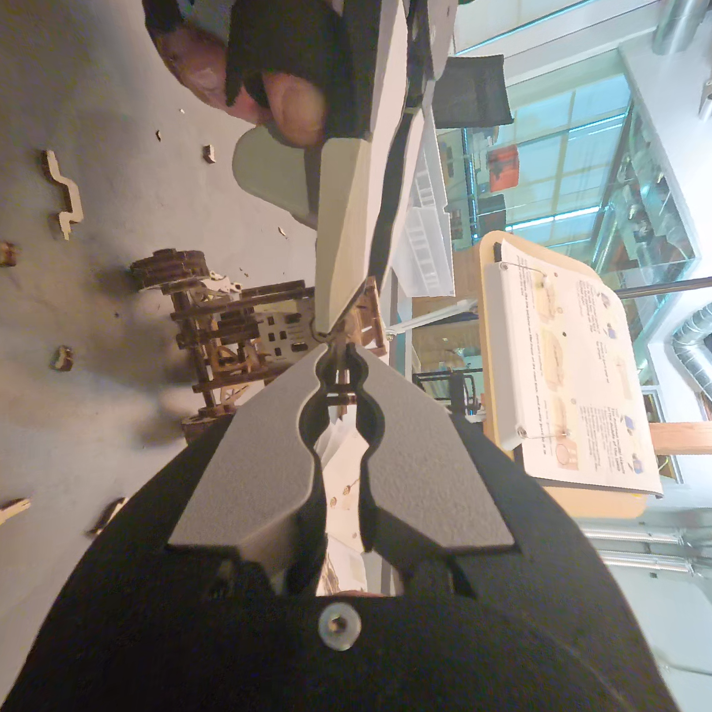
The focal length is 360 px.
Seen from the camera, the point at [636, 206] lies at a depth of 473.5 cm.
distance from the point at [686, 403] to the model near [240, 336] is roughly 464.2 cm
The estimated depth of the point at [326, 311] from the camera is 13.6 cm.
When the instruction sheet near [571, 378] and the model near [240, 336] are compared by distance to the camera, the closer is the model.
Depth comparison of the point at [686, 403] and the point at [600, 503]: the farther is the point at [686, 403].
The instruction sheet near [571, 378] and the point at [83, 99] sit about 48.5 cm from each other.
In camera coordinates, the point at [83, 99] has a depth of 15.5 cm.
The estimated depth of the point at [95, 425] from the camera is 13.8 cm.
